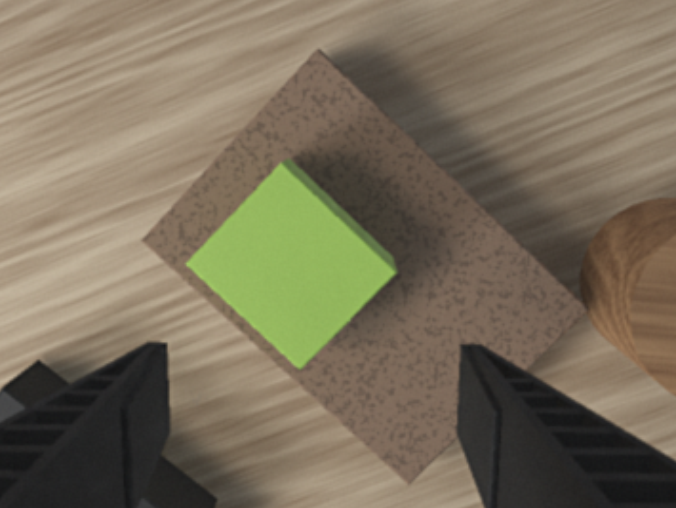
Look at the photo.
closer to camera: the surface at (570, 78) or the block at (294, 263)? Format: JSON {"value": "block at (294, 263)"}
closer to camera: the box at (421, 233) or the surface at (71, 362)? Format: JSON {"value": "box at (421, 233)"}
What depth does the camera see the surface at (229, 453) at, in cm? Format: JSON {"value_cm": 26.6}
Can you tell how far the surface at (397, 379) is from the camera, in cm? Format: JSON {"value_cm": 23.5}
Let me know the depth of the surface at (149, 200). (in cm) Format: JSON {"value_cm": 25.1}
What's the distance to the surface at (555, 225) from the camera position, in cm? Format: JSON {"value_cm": 25.0}
